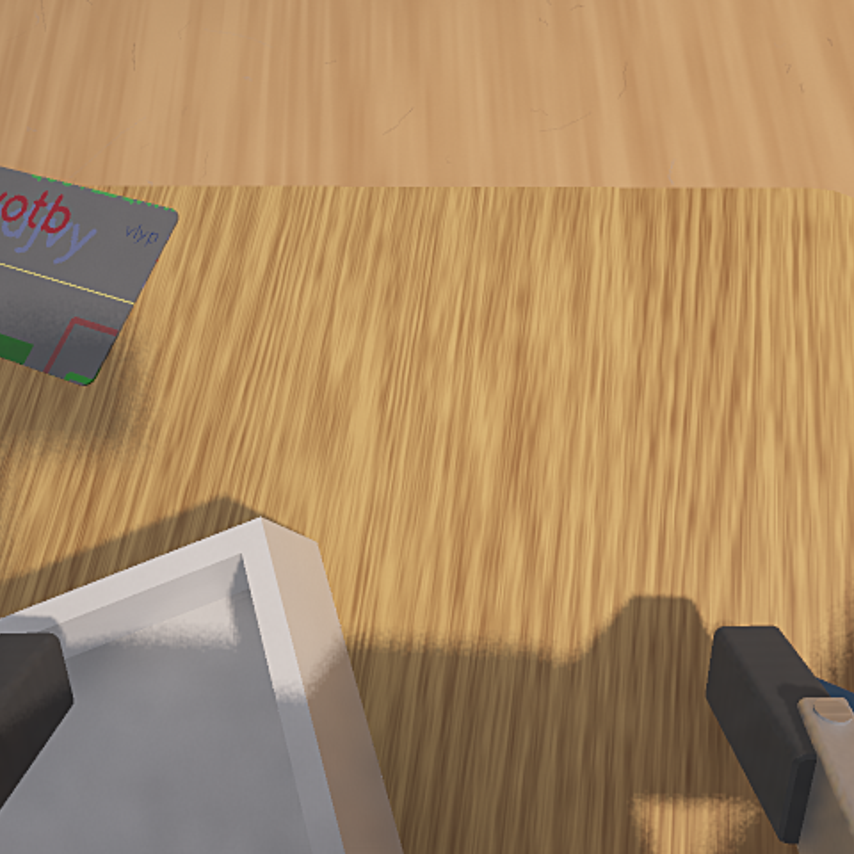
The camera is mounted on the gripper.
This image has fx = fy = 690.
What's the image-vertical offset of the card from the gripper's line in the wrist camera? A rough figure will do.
The up/down offset of the card from the tool axis, in the end effector's frame, is 2 inches up.
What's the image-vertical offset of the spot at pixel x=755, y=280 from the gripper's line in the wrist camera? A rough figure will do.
The up/down offset of the spot at pixel x=755, y=280 from the tool axis, in the end effector's frame, is 2 inches up.
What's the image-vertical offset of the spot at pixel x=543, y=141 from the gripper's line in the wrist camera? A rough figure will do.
The up/down offset of the spot at pixel x=543, y=141 from the tool axis, in the end effector's frame, is 3 inches up.
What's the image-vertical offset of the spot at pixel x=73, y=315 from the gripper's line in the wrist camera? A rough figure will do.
The up/down offset of the spot at pixel x=73, y=315 from the tool axis, in the end effector's frame, is 2 inches up.
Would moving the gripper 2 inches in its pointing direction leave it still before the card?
yes
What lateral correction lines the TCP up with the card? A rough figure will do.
To line the gripper up with the card, it needs to move 4 inches left.
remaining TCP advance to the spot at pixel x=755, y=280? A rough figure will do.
The approach-axis offset between the TCP and the spot at pixel x=755, y=280 is 2 inches.
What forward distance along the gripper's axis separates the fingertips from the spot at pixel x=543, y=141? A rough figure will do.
The along-axis distance from the fingertips to the spot at pixel x=543, y=141 works out to 4 inches.
